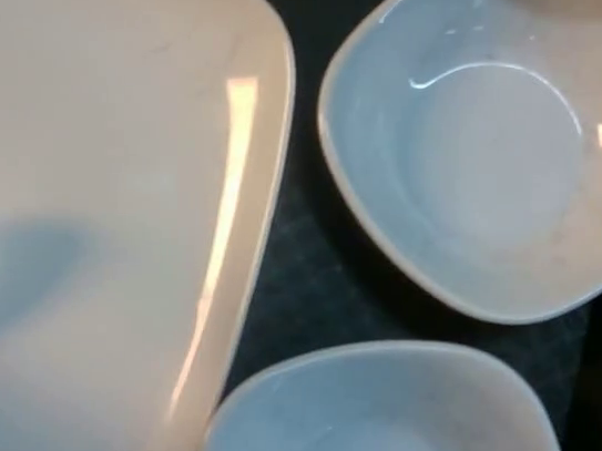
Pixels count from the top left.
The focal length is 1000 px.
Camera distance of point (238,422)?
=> 32.6 cm
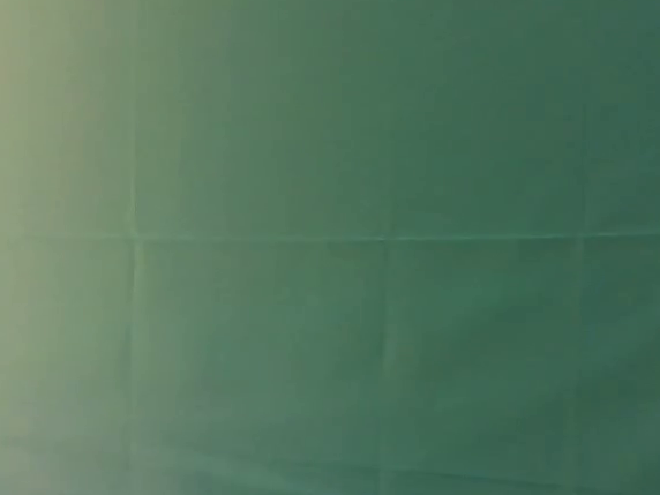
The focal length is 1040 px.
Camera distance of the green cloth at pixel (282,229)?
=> 71.8 cm
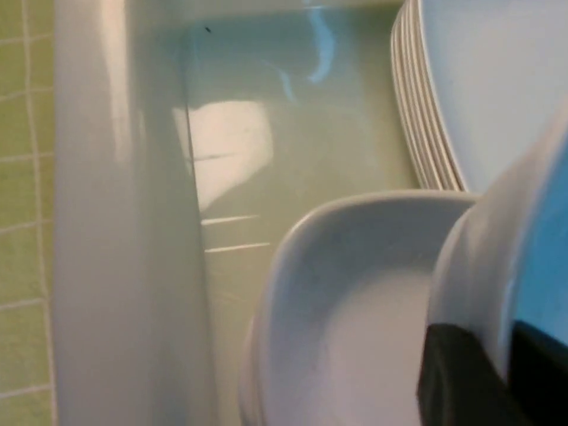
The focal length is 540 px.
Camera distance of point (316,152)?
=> 35.3 cm
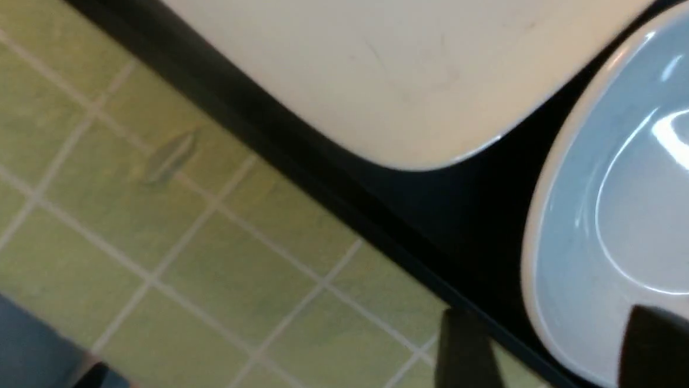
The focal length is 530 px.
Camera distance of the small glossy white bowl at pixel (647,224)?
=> 18.0 cm
